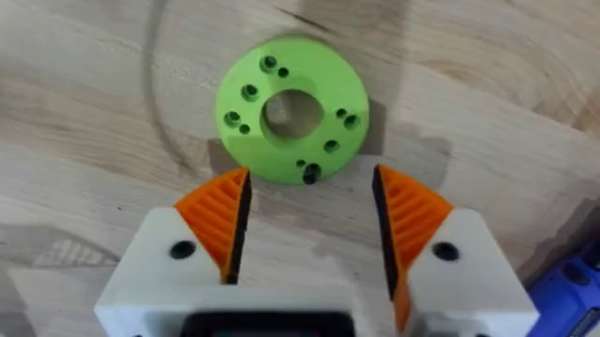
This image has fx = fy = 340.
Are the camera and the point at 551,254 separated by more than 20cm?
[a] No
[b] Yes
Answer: [b]
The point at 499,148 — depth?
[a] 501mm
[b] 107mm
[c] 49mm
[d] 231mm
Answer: [d]
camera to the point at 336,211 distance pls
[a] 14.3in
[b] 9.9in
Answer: [b]
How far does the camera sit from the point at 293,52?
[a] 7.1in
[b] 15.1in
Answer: [a]
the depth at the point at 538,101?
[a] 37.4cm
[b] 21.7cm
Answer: [b]
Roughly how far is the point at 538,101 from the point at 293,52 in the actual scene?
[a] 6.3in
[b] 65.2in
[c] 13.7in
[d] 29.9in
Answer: [a]
